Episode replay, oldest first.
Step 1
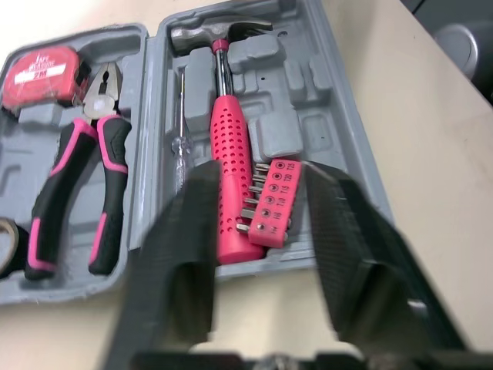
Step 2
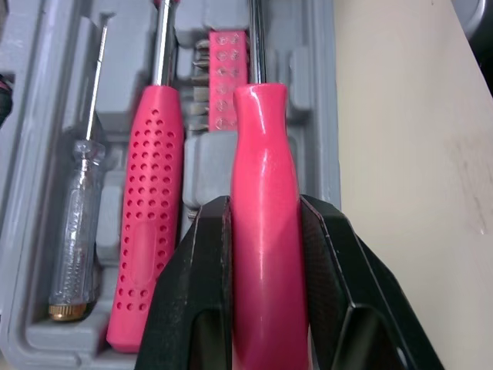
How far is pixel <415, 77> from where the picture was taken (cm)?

13

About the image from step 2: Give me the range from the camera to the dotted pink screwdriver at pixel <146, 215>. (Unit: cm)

11

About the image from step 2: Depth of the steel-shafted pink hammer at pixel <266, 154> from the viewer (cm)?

9

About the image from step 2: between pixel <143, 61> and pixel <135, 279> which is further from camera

pixel <143, 61>

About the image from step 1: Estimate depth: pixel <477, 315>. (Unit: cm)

12

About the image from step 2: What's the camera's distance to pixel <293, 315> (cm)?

7

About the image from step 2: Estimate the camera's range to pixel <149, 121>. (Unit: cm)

12

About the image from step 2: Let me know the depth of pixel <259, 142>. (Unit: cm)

9

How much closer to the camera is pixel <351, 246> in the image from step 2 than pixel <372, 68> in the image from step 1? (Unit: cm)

13

